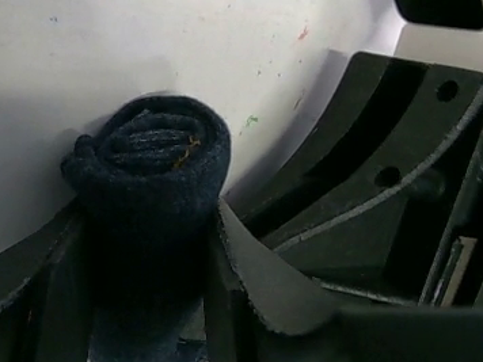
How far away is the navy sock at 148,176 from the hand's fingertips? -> 26 mm.
